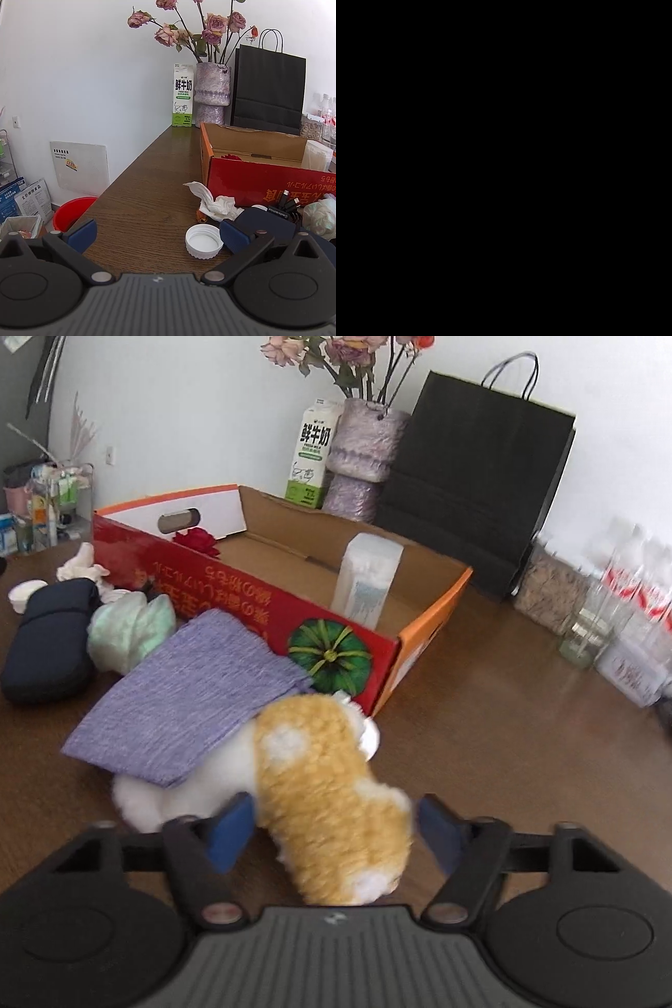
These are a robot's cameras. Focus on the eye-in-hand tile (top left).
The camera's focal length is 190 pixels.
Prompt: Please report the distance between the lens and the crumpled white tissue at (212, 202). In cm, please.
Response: Approximately 23.0cm.

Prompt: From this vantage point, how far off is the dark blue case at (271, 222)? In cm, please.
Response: Somewhere near 18.5cm.

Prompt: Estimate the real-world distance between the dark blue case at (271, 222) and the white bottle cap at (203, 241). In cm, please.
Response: Best guess: 8.0cm.

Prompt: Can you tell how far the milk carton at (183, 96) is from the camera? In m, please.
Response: That's 0.661m.

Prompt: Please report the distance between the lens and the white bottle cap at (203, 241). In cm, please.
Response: Close to 18.7cm.

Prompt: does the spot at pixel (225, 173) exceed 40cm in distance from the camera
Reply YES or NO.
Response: NO

